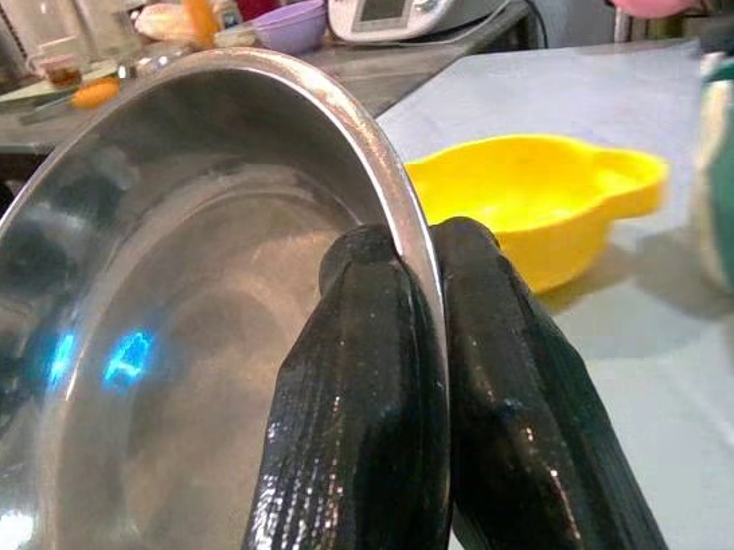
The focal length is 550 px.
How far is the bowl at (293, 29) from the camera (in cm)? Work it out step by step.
True size ≈ 12.9 cm
Opposite edges: (261, 40), (326, 19)
Size in pixels = √((326 - 261)² + (40 - 19)²) = 68 px
Distance from the camera = focal length · true size / size in pixels = 550 · 12.9 / 68 = 104.3 cm
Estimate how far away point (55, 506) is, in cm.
15.4
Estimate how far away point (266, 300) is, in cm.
14.5
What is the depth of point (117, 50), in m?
1.344
